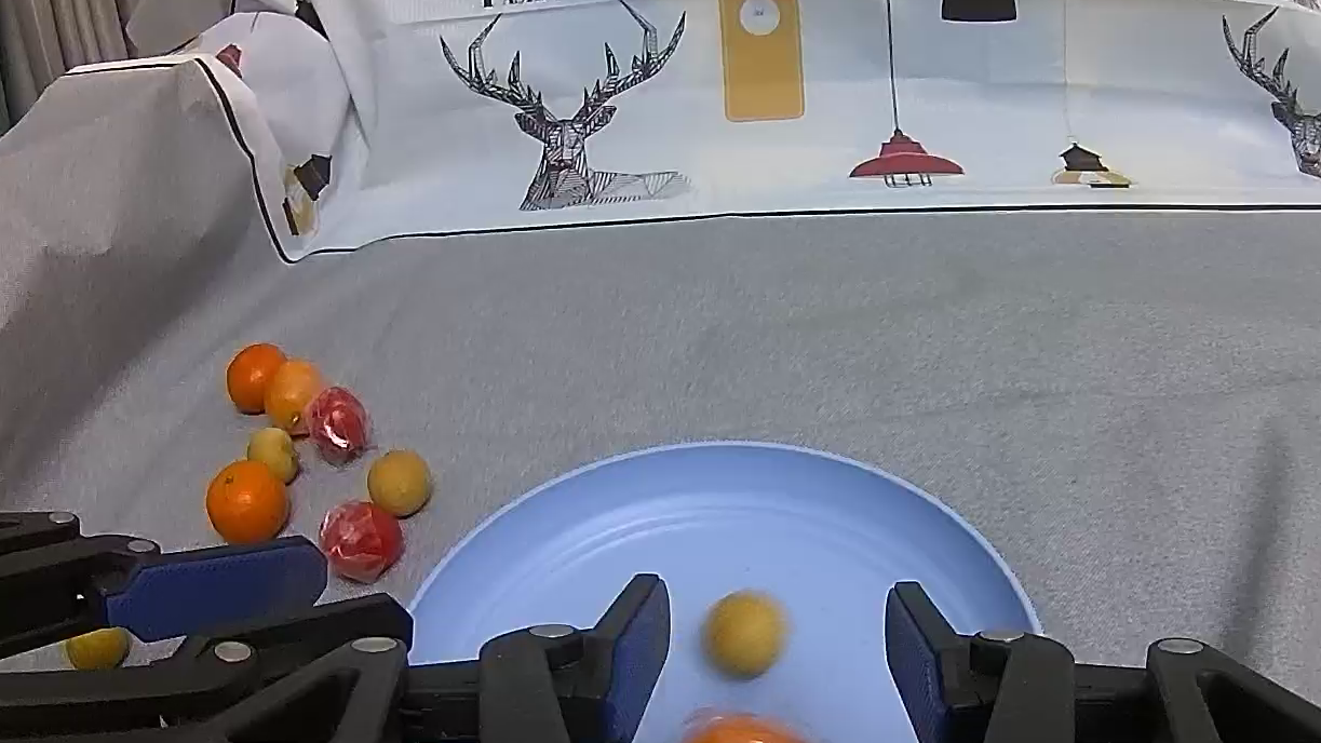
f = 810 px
Would it be wrong to say the part of the blue plate seen at 976,549 is in the left half of the picture?
yes
Which way should a virtual pan shift the view, right or left, so that the blue plate seen at 976,549 drifts toward the edge?
left
